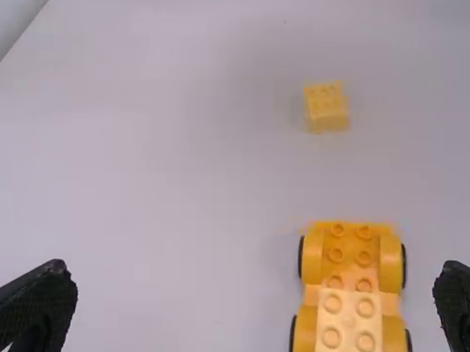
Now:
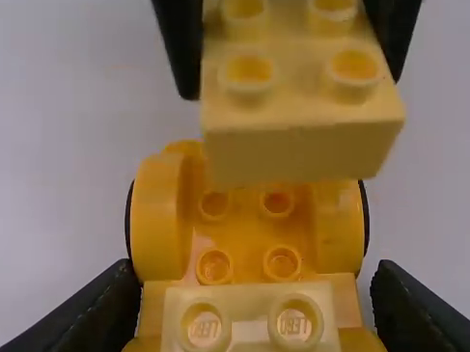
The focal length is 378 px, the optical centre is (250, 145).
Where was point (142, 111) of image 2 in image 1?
[290, 197]
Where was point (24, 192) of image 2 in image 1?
[236, 240]
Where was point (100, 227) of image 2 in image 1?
[277, 260]
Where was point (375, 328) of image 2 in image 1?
on the gripper
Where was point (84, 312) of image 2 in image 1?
on the gripper
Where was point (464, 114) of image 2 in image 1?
out of view
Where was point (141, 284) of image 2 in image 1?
on the gripper
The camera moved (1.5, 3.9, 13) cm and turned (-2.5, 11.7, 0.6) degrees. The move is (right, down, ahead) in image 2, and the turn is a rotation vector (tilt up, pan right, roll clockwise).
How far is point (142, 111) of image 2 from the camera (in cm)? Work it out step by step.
Match in image 1: (290, 197)
Lens distortion: small
With the camera's turn undone = (290, 197) rotated by (2.5, -11.7, -0.6) degrees = (213, 180)
Shift in x = 213 − 142 = 71 px
Pixels from centre = 213 − 250 = -37 px
Depth = (focal length × move right − pixels from centre × move ahead) ÷ shift = (378 × 1.5 − (-37) × 13) ÷ 71 = (567 − (-481)) ÷ 71 = 1048 ÷ 71 = 14.8 cm
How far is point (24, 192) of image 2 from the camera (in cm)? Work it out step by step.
Match in image 1: (236, 240)
Lens distortion: small
With the camera's turn undone = (236, 240) rotated by (2.5, -11.7, -0.6) degrees = (158, 226)
Shift in x = 158 − 24 = 134 px
Pixels from centre = 158 − 250 = -92 px
Depth = (focal length × move right − pixels from centre × move ahead) ÷ shift = (378 × 1.5 − (-92) × 13) ÷ 134 = (567 − (-1196)) ÷ 134 = 1763 ÷ 134 = 13.2 cm
